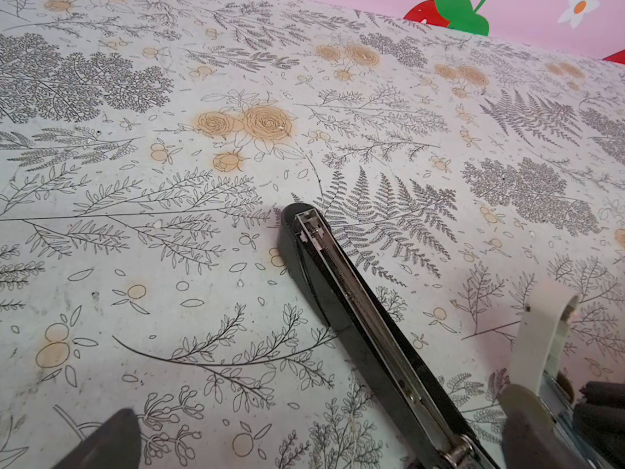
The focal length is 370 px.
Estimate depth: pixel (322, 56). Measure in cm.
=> About 38.6 centimeters
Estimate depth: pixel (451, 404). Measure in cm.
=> About 17.4 centimeters
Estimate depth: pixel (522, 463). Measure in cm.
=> About 8.4 centimeters
